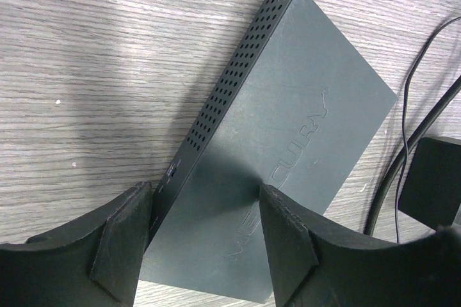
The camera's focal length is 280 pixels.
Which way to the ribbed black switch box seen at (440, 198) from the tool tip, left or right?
right
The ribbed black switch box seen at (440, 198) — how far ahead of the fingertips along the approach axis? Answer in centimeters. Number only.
3.2
